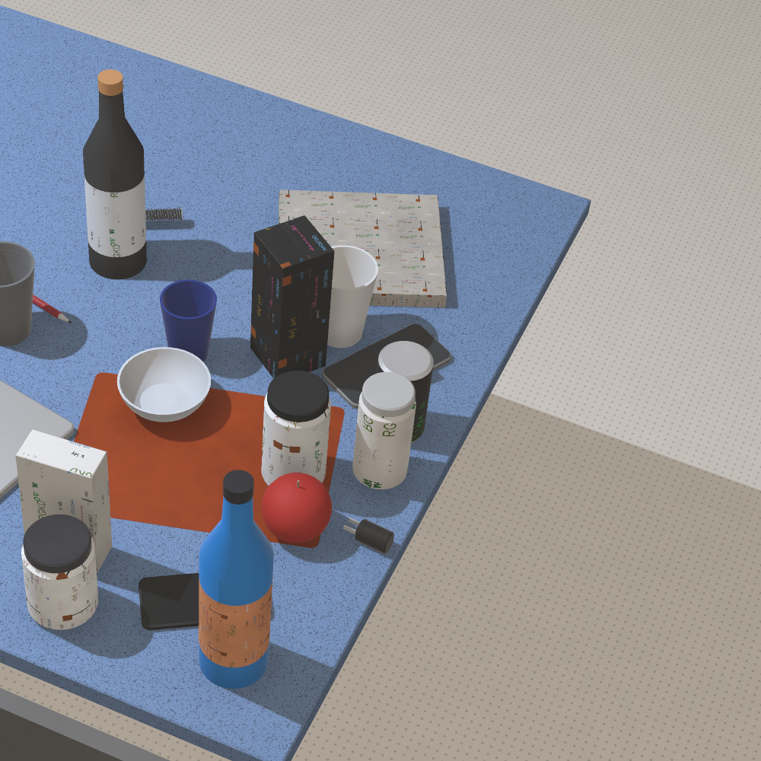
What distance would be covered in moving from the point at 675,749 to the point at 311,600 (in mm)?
1182

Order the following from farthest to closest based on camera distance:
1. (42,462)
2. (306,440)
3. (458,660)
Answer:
(458,660) → (306,440) → (42,462)

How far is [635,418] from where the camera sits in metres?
3.489

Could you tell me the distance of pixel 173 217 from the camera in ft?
7.879

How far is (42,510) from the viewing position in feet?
6.418

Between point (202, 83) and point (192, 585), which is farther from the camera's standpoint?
point (202, 83)

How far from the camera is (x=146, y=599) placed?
197.8 centimetres

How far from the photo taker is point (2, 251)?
87.13 inches

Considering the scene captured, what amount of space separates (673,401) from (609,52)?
3.820 ft

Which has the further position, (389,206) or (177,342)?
(389,206)

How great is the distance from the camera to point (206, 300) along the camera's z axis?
222.0 cm

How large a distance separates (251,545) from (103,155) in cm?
65.3

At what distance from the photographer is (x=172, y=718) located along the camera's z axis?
6.181ft

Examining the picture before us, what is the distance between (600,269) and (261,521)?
6.092 ft

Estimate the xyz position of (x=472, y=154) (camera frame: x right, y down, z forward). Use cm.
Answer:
(20.8, -51.1, 401.8)

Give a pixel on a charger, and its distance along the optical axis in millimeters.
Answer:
[371, 535], 2044 millimeters

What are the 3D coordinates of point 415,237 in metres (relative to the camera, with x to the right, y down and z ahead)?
(0.048, -0.194, 2.406)

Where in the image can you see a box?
[65, 485]

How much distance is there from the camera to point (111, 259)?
7.592 feet
